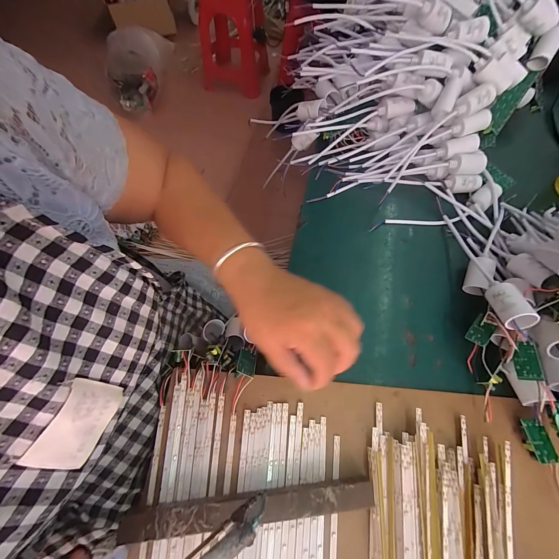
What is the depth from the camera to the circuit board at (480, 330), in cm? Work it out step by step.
Edges: (485, 315), (470, 342)
Actual span across the view ≈ 3.6 cm
Span in the image = sqrt((485 - 470)^2 + (342 - 315)^2) = 31 px
Focal length ≈ 250 px
Depth = focal length * actual span / span in the image = 250 * 3.6 / 31 = 29.0 cm
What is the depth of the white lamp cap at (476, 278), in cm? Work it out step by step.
Edges: (485, 256), (474, 295)
Actual span across the view ≈ 5.3 cm
Span in the image = sqrt((485 - 474)^2 + (295 - 256)^2) = 41 px
Depth = focal length * actual span / span in the image = 250 * 5.3 / 41 = 32.3 cm
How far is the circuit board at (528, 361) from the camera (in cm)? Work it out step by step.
Edges: (520, 340), (531, 380)
Actual span across the view ≈ 4.2 cm
Span in the image = sqrt((531 - 520)^2 + (380 - 340)^2) = 41 px
Depth = focal length * actual span / span in the image = 250 * 4.2 / 41 = 25.6 cm
